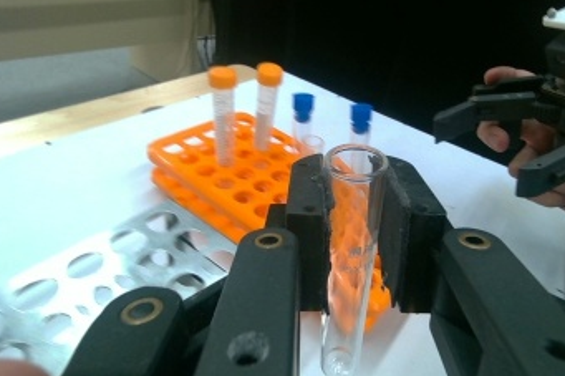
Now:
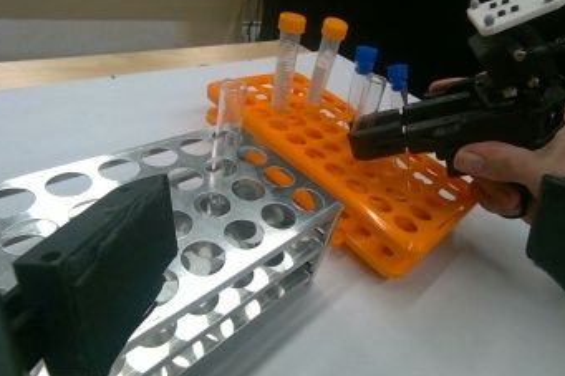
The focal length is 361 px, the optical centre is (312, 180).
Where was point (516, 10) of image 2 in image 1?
moved
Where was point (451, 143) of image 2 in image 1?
moved
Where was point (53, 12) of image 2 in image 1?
out of view
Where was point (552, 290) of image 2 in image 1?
hidden
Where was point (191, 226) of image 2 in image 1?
hidden
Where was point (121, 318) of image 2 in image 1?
on the gripper
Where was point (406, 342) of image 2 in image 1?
out of view
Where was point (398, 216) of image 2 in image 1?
hidden
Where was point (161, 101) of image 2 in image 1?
[104, 164]
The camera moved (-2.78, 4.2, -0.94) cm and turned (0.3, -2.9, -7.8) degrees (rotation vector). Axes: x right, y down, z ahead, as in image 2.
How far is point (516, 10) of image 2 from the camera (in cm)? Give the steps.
In image 1: it moved, so can't triangulate
Depth by eye ≈ 21.9 cm
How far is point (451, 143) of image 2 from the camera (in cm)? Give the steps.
In image 1: it moved, so can't triangulate
Depth by eye ≈ 23.5 cm
